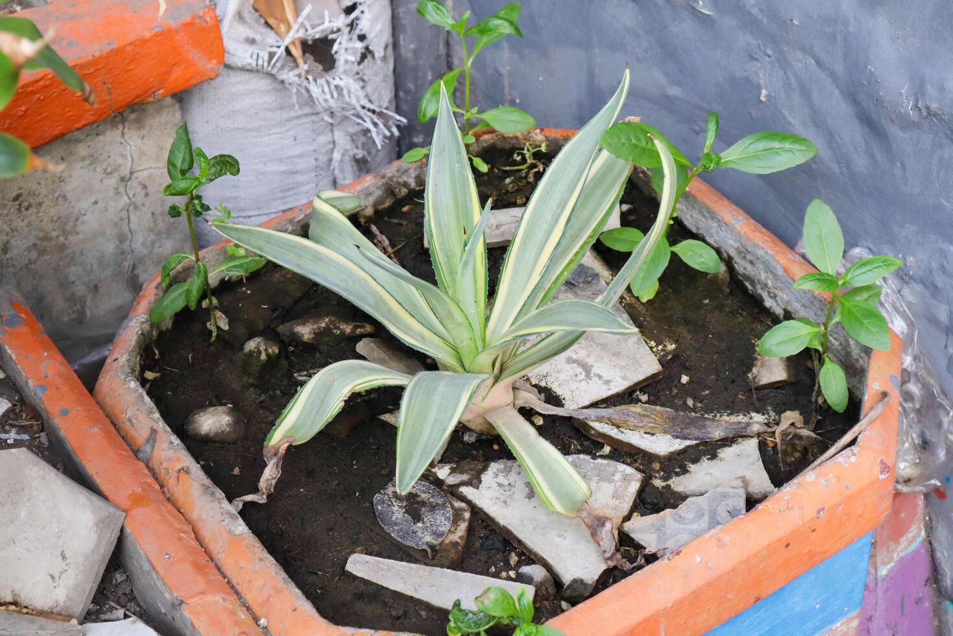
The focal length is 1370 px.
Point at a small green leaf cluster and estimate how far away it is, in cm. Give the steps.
Pixel: (734, 158)
Edge pixels: (608, 246), (789, 134)
Span in the image = √((789 − 608)² + (246 − 134)²) = 213 px
Actual span ≈ 17.3 cm
Depth = focal length × actual span / span in the image = 1370 × 17.3 / 213 = 111.3 cm
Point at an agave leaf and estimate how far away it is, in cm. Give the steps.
Pixel: (548, 217)
Edge pixels: (487, 339), (626, 69)
Span in the image = √((626 − 487)² + (339 − 69)²) = 304 px
Actual span ≈ 24.1 cm
Depth = focal length × actual span / span in the image = 1370 × 24.1 / 304 = 108.6 cm
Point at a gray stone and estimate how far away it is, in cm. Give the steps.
Pixel: (545, 524)
Edge pixels: (438, 476), (616, 527)
Span in the image = √((616 − 438)² + (527 − 476)²) = 185 px
Actual span ≈ 14.3 cm
Depth = focal length × actual span / span in the image = 1370 × 14.3 / 185 = 105.9 cm
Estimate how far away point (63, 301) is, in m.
1.404
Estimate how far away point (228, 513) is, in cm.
102.8
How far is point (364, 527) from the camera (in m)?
1.059
